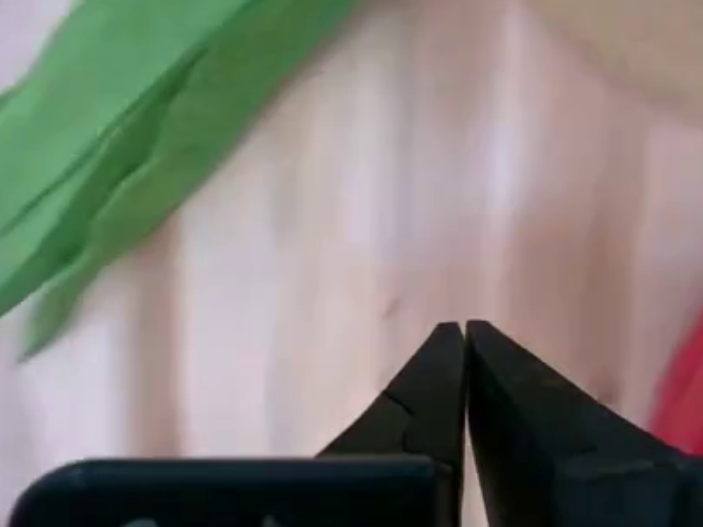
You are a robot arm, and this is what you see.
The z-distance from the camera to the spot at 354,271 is twenty-one centimetres.
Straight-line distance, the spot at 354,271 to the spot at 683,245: eleven centimetres.
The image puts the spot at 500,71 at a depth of seventeen centimetres.
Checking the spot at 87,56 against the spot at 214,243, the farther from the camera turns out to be the spot at 214,243.
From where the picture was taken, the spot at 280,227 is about twenty-two centimetres away.
